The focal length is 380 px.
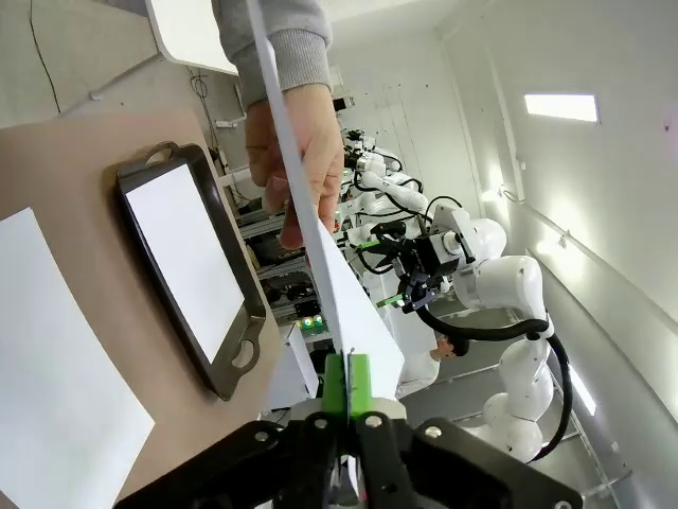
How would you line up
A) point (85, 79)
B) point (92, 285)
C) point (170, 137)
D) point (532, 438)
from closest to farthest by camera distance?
point (92, 285) → point (170, 137) → point (532, 438) → point (85, 79)

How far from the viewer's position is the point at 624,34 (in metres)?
1.622

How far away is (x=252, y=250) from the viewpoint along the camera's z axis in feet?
8.706

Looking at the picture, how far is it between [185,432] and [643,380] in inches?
131.46

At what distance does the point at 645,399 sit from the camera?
7.395 ft

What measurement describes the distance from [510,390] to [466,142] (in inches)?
179.99

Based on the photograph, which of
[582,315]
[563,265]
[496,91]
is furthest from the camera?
[496,91]

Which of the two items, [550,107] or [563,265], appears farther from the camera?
[563,265]

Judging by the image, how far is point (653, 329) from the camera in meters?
2.120

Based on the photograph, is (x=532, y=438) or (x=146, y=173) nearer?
(x=146, y=173)

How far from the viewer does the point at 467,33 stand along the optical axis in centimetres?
384.6

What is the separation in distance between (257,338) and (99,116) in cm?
49.7

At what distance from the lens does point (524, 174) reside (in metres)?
3.738

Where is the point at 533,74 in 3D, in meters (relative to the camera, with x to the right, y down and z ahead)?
(1.808, -1.703, 2.932)

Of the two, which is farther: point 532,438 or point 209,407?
point 532,438

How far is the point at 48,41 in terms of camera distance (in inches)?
46.45

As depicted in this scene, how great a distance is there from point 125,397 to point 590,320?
12.367 feet

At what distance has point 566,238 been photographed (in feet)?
10.481

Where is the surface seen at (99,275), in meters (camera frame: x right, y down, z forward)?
(-0.284, 0.019, 0.395)

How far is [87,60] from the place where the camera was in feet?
4.795

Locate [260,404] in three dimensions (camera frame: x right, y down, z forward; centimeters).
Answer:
(-15.7, 29.4, 72.7)

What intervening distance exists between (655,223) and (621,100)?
2.842 ft

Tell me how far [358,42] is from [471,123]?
1801 millimetres
